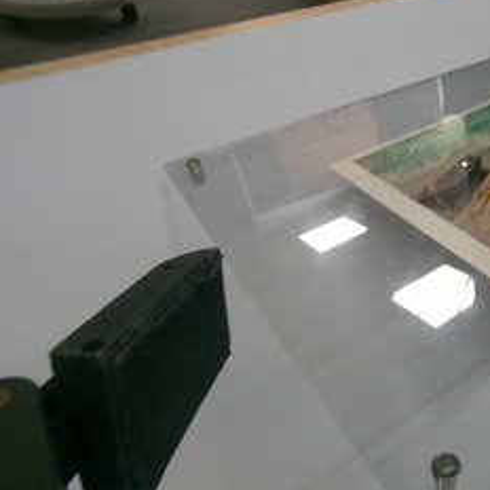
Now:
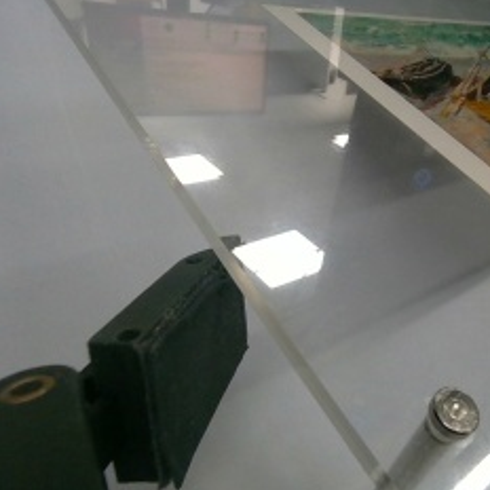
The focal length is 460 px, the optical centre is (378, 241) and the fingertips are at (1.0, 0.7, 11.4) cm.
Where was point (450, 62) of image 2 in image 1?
[480, 155]
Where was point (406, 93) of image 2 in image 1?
[438, 208]
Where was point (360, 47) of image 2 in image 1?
[402, 174]
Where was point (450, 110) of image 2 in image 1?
[475, 210]
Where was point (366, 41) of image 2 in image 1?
[407, 165]
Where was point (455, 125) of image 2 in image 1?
[477, 225]
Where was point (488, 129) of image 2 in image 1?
out of view
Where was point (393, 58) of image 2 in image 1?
[430, 173]
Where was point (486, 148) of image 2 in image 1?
out of view
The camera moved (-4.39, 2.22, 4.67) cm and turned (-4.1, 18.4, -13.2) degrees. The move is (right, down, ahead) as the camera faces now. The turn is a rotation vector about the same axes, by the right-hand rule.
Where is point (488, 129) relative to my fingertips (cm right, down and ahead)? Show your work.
Match in image 1: out of view, so can't triangulate
Depth ≈ 16.7 cm
Right of the camera = (x − centre x) × depth / focal length = (488 − 378) × 16.7 / 460 = 4.0 cm
Down from the camera = (y − centre y) × depth / focal length = (129 − 241) × 16.7 / 460 = -4.1 cm
From the fingertips = (right, down, depth) − fingertips = (4.0, -4.1, 16.7) − (1.0, 0.7, 11.4) = (3.0, -4.8, 5.3) cm
If I closed now, would that point be between the fingertips? no
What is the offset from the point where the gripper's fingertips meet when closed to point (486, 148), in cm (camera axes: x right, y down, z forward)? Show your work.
Match in image 1: out of view, so can't triangulate
Depth ≈ 15.5 cm
Right of the camera = (x − centre x) × depth / focal length = (486 − 378) × 15.5 / 460 = 3.6 cm
Down from the camera = (y − centre y) × depth / focal length = (148 − 241) × 15.5 / 460 = -3.1 cm
From the fingertips = (right, down, depth) − fingertips = (3.6, -3.1, 15.5) − (1.0, 0.7, 11.4) = (2.6, -3.8, 4.1) cm
If I closed now, would that point be between the fingertips? no
